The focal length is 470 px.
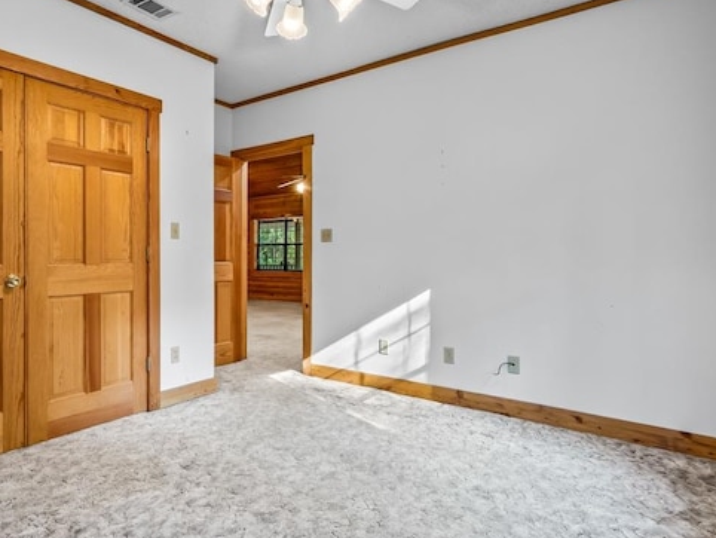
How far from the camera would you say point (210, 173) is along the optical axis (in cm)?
361

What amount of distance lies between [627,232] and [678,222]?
0.25 metres

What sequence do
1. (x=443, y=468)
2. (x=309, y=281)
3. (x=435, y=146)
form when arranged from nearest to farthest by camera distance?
(x=443, y=468) < (x=435, y=146) < (x=309, y=281)

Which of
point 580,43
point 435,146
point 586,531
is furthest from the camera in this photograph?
point 435,146

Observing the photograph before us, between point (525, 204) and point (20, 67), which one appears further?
point (525, 204)

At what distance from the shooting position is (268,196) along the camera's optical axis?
1108 centimetres

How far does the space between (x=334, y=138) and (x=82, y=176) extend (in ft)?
6.63

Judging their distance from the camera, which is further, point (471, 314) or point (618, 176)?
point (471, 314)

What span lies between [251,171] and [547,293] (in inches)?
270

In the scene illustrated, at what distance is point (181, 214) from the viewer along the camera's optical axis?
341 centimetres

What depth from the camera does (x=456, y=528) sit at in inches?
75.5

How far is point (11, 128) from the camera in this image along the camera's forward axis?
2.46m

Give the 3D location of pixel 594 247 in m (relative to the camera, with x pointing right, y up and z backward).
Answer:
(1.44, 0.14, -2.91)

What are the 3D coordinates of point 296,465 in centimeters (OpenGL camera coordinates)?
(-32, -101, -243)

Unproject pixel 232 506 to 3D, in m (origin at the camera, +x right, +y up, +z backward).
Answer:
(-0.54, -1.02, -2.04)

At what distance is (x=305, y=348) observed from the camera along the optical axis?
4.25m

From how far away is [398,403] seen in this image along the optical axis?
11.3 ft

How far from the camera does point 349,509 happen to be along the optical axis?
204 centimetres

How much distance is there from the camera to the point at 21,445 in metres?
2.56

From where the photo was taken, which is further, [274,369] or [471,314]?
[274,369]

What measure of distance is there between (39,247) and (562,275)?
314 cm

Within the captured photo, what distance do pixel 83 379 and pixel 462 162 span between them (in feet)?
9.47

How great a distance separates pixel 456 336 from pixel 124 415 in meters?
2.32
